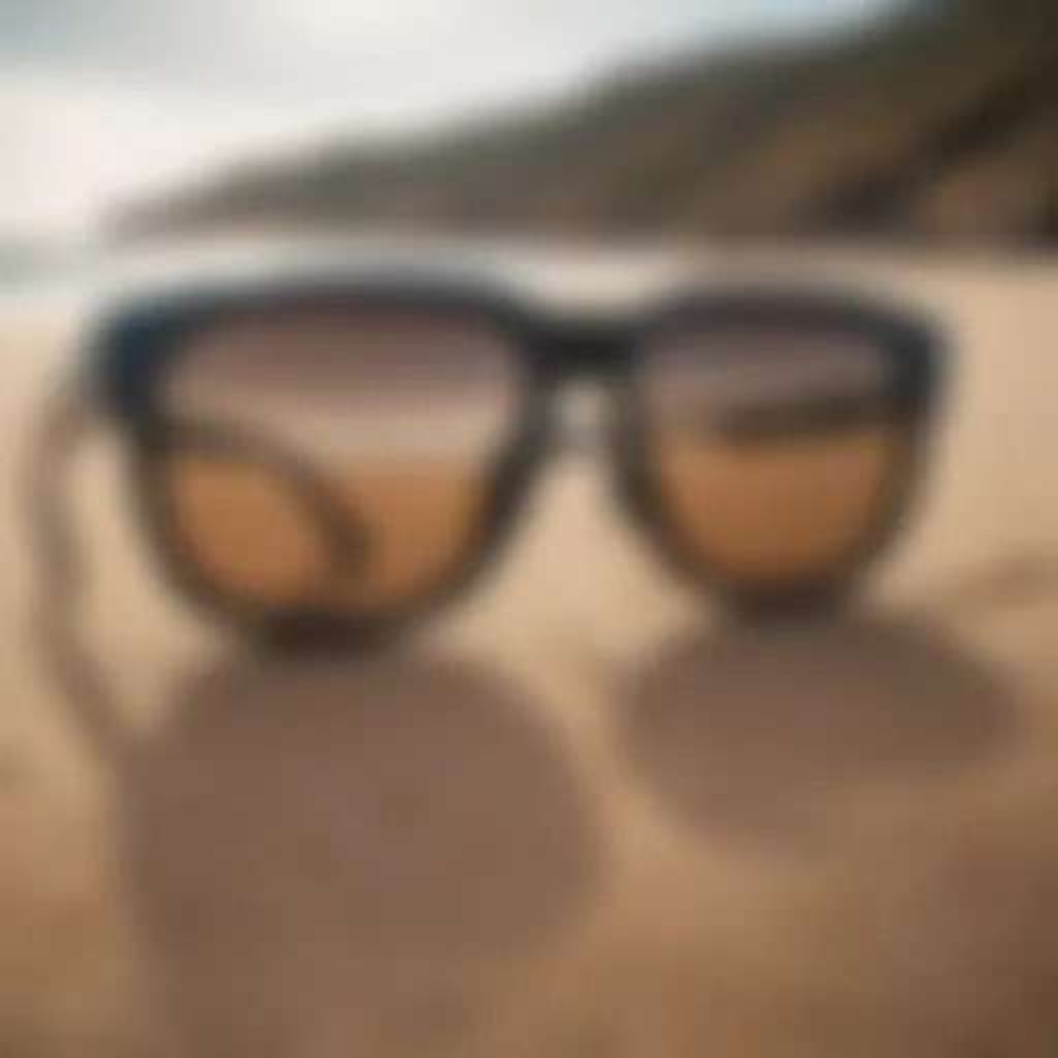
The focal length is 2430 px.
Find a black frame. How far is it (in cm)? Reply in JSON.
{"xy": [517, 470], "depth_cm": 40.1}
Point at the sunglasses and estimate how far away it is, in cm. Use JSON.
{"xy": [461, 428], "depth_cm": 40.4}
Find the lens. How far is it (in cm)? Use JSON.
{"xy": [352, 439], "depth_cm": 39.6}
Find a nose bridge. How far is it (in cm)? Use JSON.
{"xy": [587, 350], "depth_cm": 39.7}
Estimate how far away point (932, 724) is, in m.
0.380
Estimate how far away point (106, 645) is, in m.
0.381
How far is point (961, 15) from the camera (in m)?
0.400
